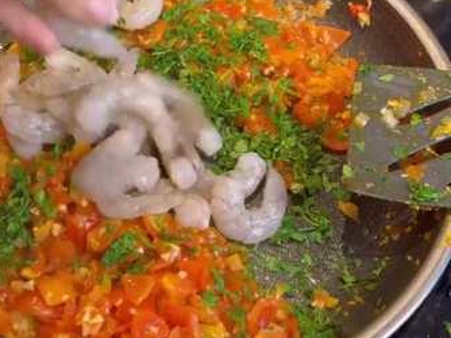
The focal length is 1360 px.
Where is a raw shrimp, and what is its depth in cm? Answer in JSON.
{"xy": [143, 110], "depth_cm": 65.3}
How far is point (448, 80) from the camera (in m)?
0.665
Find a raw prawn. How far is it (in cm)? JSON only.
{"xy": [124, 177], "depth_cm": 63.6}
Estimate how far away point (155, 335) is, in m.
0.604
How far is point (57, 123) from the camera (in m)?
0.666
